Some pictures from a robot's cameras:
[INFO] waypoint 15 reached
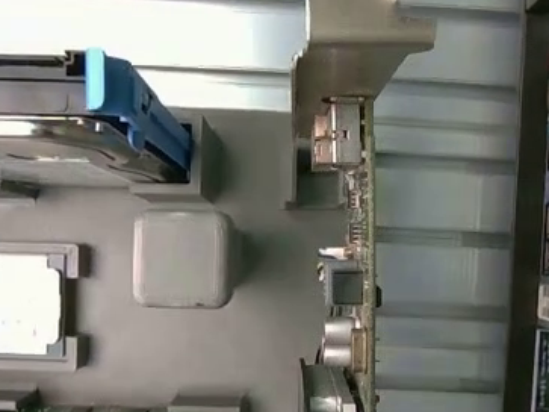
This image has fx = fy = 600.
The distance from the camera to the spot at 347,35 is 116 mm.
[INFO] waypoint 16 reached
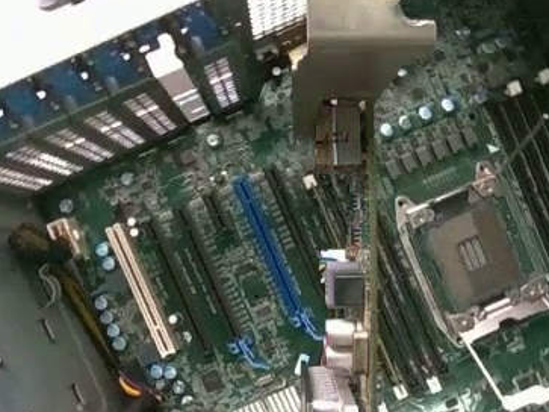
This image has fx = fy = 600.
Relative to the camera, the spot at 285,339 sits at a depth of 368 mm.
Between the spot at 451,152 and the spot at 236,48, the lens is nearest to the spot at 236,48.
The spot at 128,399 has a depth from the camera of 370 mm.
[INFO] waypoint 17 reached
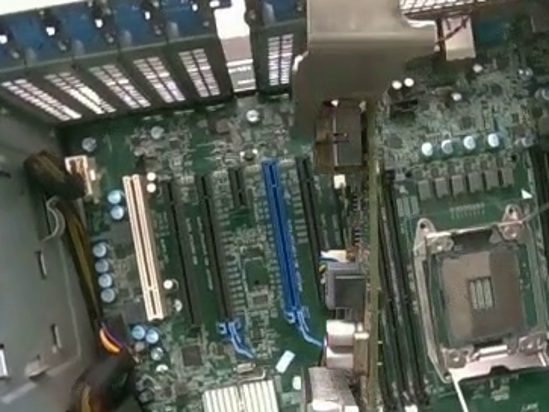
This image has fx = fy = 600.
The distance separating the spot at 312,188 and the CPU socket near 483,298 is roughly 126 mm.
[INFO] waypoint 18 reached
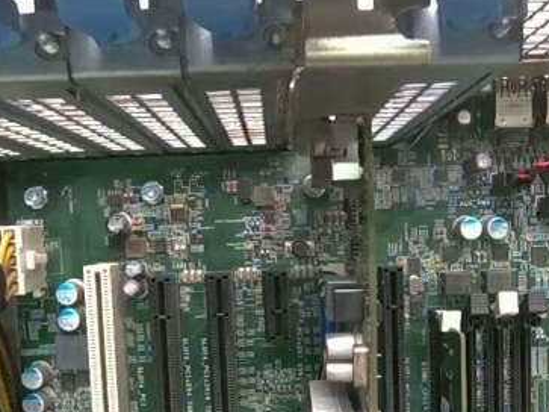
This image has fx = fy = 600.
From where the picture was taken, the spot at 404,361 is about 212 mm away.
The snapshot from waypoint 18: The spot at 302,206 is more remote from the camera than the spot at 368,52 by 108 mm.
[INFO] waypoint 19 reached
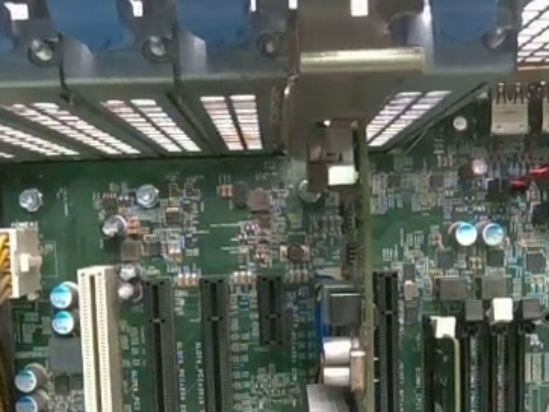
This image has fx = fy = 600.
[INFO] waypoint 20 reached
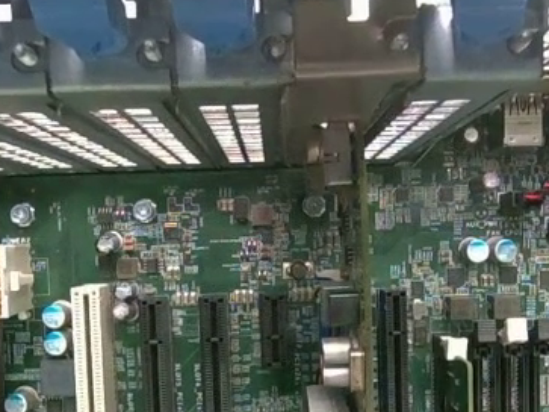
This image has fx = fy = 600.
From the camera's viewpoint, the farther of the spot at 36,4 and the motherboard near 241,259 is the motherboard near 241,259.
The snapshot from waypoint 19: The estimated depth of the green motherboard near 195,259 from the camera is 217 mm.
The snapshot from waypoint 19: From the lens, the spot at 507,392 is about 212 mm away.
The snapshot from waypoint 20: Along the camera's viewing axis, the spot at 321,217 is 208 mm out.
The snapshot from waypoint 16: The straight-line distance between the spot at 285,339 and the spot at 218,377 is 48 mm.
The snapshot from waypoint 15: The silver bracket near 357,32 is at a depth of 116 mm.
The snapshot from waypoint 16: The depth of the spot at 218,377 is 366 mm.
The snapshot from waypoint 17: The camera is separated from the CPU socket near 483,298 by 360 mm.
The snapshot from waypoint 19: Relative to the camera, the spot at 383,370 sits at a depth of 211 mm.
